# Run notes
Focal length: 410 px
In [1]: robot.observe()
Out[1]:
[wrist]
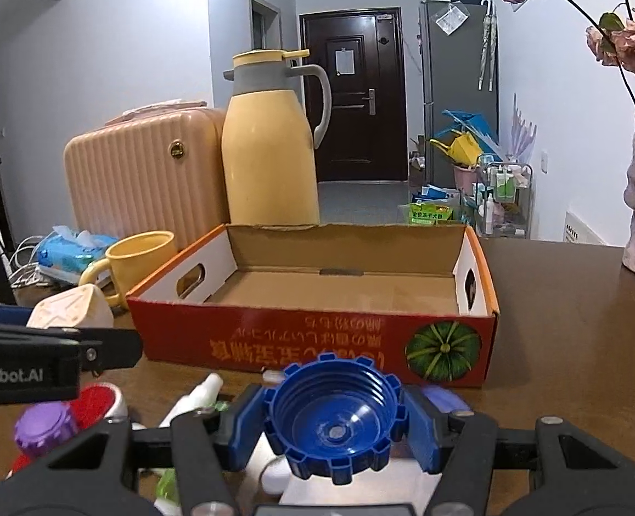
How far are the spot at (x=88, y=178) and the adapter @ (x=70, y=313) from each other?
56.5 cm

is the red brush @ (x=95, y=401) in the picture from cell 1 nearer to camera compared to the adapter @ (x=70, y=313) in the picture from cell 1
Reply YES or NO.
NO

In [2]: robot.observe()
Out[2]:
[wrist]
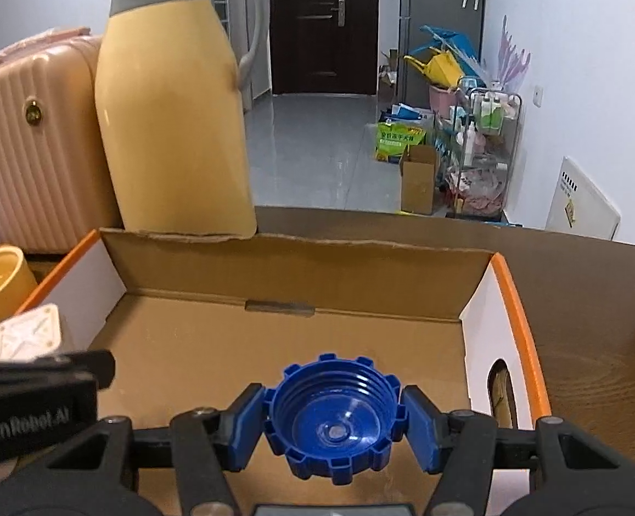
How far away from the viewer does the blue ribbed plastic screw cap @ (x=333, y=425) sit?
13.3 cm

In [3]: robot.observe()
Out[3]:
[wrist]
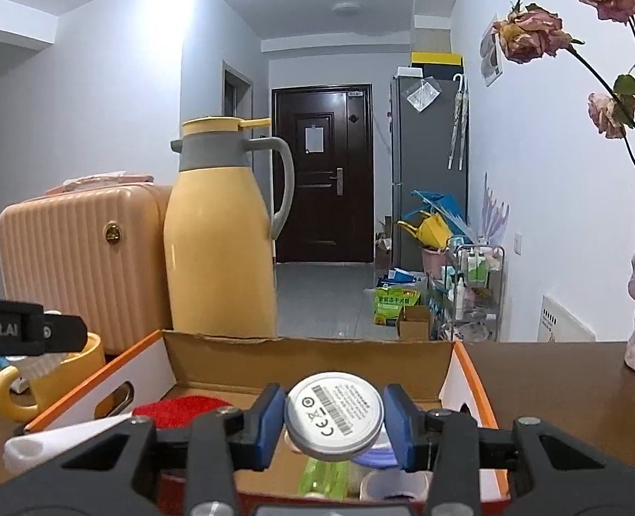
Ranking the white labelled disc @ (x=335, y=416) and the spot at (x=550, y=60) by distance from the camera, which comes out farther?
The spot at (x=550, y=60)

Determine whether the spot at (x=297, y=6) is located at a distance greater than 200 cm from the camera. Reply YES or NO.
YES

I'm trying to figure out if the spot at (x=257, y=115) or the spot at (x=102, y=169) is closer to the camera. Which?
The spot at (x=102, y=169)

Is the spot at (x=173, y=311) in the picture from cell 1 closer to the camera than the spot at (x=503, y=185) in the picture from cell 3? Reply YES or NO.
YES

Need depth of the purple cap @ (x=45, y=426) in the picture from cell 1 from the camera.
22.5 cm

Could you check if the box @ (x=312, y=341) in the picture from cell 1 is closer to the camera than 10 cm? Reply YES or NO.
NO

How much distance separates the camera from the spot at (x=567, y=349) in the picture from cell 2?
28.5 cm

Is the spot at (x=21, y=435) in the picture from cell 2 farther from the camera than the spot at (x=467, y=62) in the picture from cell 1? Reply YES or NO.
NO

